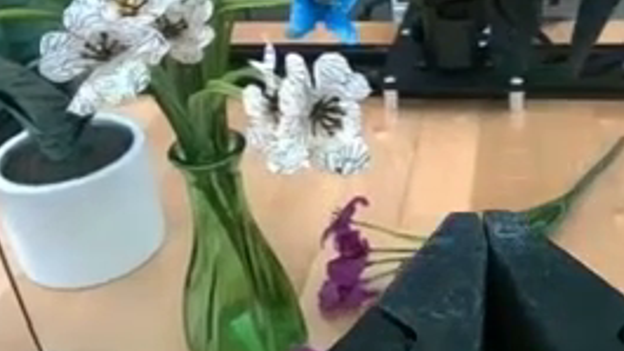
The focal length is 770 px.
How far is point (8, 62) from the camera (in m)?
0.41
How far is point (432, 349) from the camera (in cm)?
6.7
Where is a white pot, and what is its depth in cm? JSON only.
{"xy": [83, 224], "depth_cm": 45.9}
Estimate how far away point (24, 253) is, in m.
0.48
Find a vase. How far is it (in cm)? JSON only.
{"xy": [241, 312], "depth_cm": 40.6}
